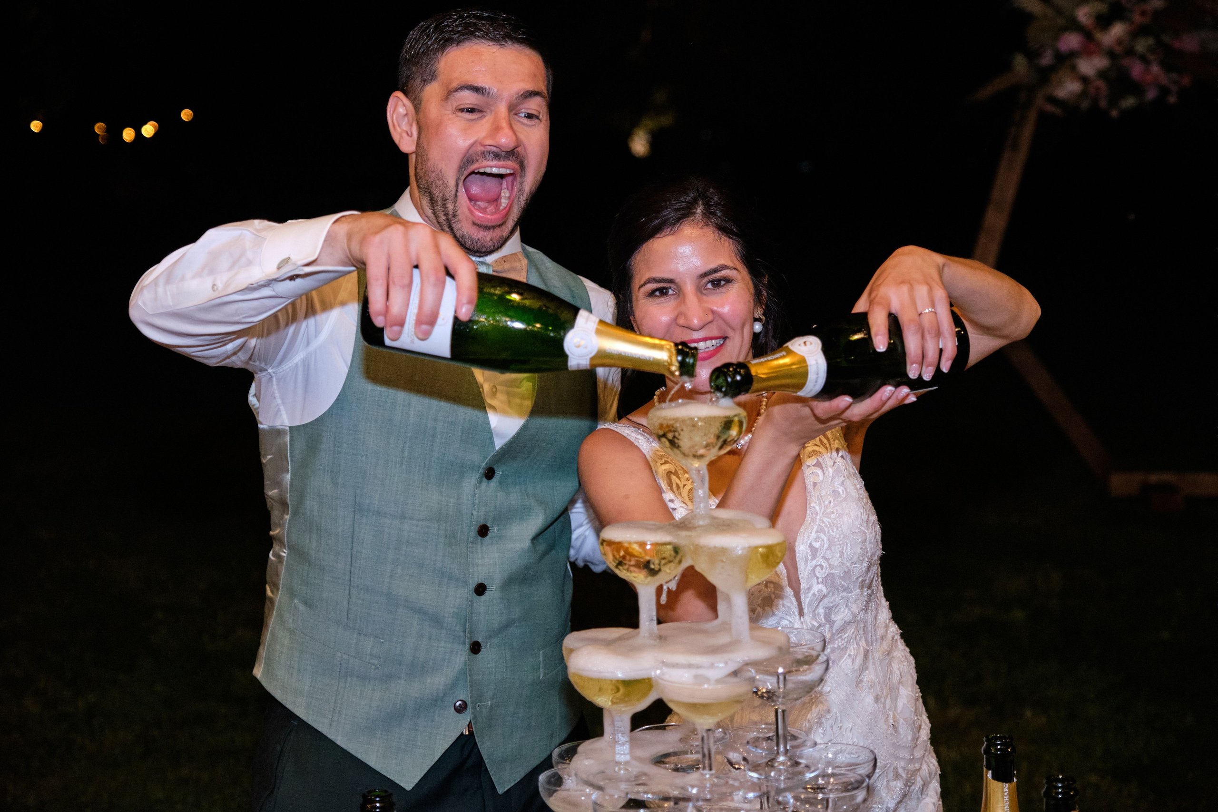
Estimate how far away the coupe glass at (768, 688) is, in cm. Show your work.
Opposite edges: (782, 628), (773, 755)
True span ≈ 12.8 cm
Span in the image = √((782 - 773)² + (755 - 628)²) = 127 px
Focal length ≈ 2030 px
Distance = focal length × true span / span in the image = 2030 × 12.8 / 127 = 204.6 cm
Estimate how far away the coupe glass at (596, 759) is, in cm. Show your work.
Opposite edges: (613, 678), (613, 785)
True span ≈ 10.2 cm
Span in the image = 785 - 678 = 107 px
Distance = focal length × true span / span in the image = 2030 × 10.2 / 107 = 193.5 cm
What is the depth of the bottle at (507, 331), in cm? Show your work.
Opposite edges: (362, 303), (696, 353)
True span ≈ 32.0 cm
Span in the image = √((696 - 362)² + (353 - 303)²) = 338 px
Distance = focal length × true span / span in the image = 2030 × 32.0 / 338 = 192.2 cm
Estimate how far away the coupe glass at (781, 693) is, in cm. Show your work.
Opposite edges: (792, 646), (791, 781)
True span ≈ 12.9 cm
Span in the image = √((792 - 791)² + (781 - 646)²) = 135 px
Distance = focal length × true span / span in the image = 2030 × 12.9 / 135 = 194.0 cm
